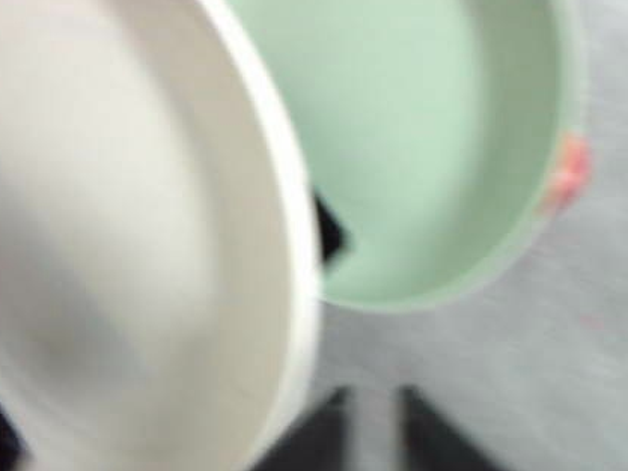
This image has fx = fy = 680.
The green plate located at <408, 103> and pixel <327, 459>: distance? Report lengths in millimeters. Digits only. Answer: 223
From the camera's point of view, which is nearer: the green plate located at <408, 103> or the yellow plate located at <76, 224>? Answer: yellow plate
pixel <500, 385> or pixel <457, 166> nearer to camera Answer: pixel <457, 166>
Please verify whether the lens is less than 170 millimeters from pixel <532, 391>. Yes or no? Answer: No.
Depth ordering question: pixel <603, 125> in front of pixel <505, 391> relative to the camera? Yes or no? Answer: No.
